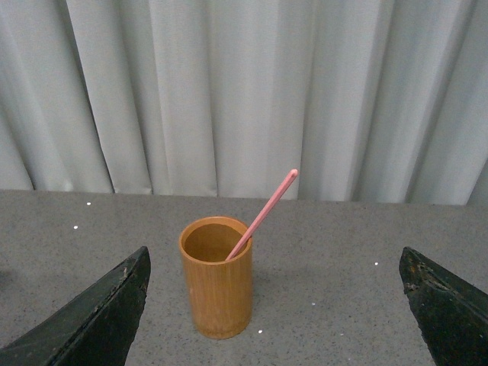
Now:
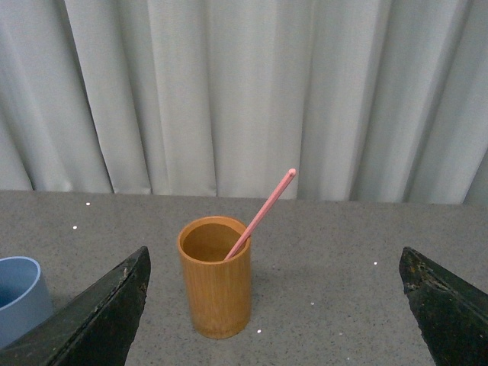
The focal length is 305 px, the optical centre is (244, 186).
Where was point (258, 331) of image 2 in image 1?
[259, 331]
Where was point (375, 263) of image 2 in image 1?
[376, 263]
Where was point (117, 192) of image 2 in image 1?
[117, 192]
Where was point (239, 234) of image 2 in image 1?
[240, 234]
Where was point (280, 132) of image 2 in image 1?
[282, 132]
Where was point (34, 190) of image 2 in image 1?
[35, 189]
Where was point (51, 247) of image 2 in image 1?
[52, 247]
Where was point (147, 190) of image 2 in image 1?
[148, 190]
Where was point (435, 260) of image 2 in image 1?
[436, 261]
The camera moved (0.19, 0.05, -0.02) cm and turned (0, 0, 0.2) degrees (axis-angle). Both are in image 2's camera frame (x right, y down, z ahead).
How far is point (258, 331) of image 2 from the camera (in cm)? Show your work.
In image 1: (259, 331)
Lens distortion: small
With the camera's turn undone = (259, 331) rotated by (0, 0, -0.2) degrees = (260, 331)
Parallax in x = 260 - 258 = 2 px, too small to triangulate
Estimated depth: about 37.7 cm
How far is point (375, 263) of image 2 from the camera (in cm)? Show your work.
In image 1: (376, 263)
Lens distortion: small
With the camera's turn undone = (376, 263) rotated by (0, 0, -0.2) degrees = (376, 263)
Parallax in x = 376 - 375 = 1 px, too small to triangulate
Estimated depth: about 47.7 cm
